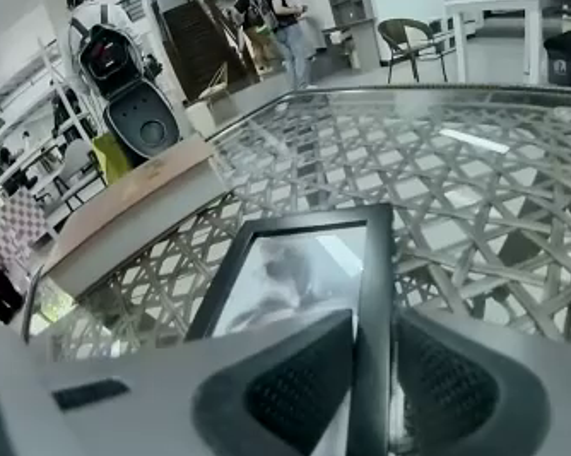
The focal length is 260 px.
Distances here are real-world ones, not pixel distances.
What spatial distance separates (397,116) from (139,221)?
319mm

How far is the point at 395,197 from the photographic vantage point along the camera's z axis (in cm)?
19.0

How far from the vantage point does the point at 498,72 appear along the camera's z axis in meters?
1.590

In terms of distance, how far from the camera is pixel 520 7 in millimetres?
592

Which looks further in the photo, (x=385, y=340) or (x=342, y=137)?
(x=342, y=137)

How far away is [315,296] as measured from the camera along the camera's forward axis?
0.134m

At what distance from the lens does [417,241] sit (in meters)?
0.153

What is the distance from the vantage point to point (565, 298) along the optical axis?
80 millimetres

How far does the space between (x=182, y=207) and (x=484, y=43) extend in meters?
4.378

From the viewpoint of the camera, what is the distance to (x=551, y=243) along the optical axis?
0.099 metres

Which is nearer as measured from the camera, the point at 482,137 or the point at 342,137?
the point at 482,137

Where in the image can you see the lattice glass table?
[547, 173]

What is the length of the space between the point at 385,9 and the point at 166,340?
3.868 metres

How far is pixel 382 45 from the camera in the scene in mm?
2796

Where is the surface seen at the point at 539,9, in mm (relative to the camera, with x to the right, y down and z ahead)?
(1080, -984, 521)

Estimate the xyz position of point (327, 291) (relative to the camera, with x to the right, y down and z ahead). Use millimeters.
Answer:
(20, 33, 133)

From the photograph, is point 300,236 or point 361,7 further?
point 361,7

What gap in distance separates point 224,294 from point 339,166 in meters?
0.169
